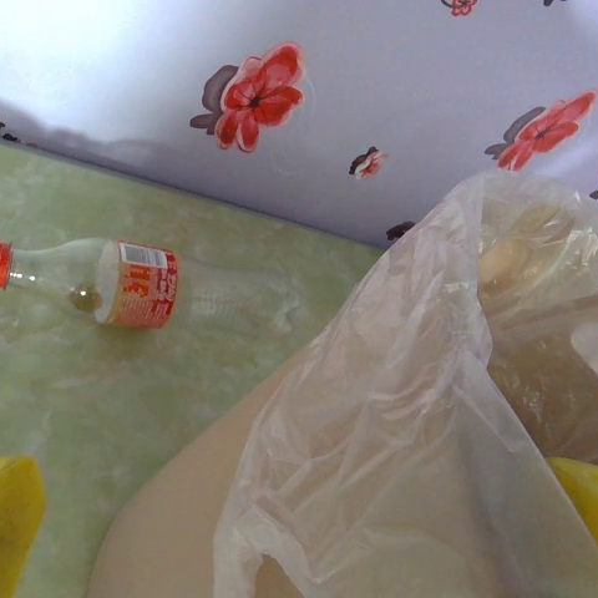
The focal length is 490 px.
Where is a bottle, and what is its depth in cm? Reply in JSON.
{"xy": [122, 283], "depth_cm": 33.6}
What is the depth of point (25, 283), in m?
0.331
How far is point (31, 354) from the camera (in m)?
0.335
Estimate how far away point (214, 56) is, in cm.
40.4
